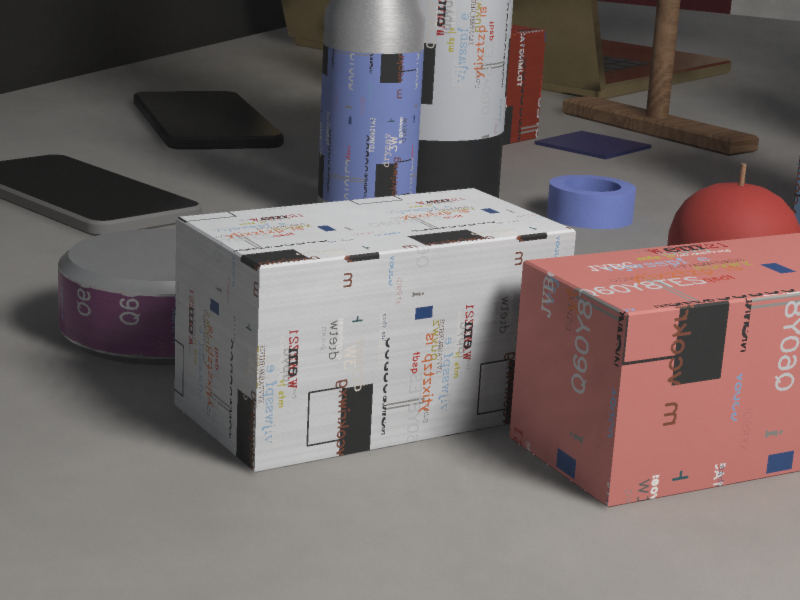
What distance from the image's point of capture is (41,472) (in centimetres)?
52.4

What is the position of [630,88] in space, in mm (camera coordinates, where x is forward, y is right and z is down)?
(1271, 186, -171)

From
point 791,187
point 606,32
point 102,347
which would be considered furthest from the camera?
point 606,32

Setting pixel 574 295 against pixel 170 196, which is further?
pixel 170 196

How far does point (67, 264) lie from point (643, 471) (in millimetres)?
253

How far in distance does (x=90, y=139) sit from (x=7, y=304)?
13.47 inches

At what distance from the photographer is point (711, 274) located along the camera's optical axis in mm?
546

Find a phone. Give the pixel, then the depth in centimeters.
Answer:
[206, 120], 104.8 centimeters

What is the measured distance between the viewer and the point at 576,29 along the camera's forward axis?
121.8 cm

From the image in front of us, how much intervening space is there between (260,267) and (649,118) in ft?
2.153

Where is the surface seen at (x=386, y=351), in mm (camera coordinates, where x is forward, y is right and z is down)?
(545, -5, 18)

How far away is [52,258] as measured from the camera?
2.485ft

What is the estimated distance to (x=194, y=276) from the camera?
0.555 m

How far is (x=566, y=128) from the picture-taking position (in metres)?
1.127

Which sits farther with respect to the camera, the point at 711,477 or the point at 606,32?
the point at 606,32

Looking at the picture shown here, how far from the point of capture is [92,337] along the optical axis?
625mm

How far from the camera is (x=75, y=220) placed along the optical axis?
805 mm

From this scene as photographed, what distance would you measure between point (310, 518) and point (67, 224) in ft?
1.175
